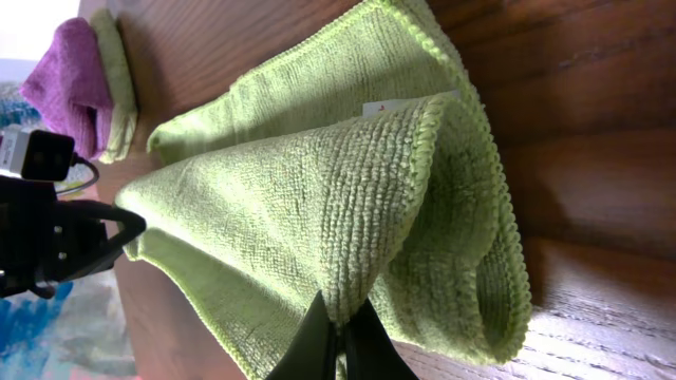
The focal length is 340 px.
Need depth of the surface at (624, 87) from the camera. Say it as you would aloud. Seven centimetres.
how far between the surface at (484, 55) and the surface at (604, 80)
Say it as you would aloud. Three centimetres.
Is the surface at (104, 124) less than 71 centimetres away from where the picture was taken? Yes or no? Yes.
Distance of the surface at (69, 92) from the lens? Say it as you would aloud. Thirty-five centimetres.
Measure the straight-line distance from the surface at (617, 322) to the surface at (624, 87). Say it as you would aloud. Five centimetres.
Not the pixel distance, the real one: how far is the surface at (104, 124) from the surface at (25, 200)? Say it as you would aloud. Sixteen centimetres.
